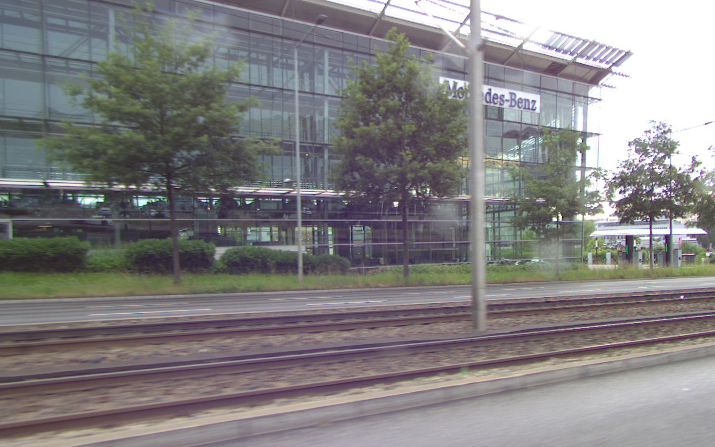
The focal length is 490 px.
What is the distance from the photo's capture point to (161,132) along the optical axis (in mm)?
20379

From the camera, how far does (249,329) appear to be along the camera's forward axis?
8.60 metres

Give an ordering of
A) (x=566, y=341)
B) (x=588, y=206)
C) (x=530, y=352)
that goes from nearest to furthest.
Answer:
(x=530, y=352), (x=566, y=341), (x=588, y=206)

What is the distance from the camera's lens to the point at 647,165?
122ft

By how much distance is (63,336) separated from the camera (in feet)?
27.4

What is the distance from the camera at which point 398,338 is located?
335 inches

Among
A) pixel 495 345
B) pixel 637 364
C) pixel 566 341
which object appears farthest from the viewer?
pixel 566 341

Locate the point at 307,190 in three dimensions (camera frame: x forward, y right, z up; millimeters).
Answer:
(37446, -3858, 2391)

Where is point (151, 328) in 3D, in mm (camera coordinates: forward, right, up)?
(9131, -3890, -1906)

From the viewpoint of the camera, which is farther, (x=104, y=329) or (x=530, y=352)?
(x=104, y=329)

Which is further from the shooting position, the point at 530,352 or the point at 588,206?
the point at 588,206

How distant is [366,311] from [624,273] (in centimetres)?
3040

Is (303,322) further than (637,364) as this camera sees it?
Yes

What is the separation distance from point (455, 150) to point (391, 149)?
5808mm

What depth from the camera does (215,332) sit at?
8.33 metres

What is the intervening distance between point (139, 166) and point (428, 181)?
13.5 m

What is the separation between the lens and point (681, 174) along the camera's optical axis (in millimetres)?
37003

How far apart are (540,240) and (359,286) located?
568 inches

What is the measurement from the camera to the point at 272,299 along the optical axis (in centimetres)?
1577

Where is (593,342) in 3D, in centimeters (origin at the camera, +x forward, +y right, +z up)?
(906, 441, -213)

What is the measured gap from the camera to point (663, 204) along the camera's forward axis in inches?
1453

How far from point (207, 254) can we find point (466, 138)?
20.1 m

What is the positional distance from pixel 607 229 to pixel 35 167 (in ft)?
184
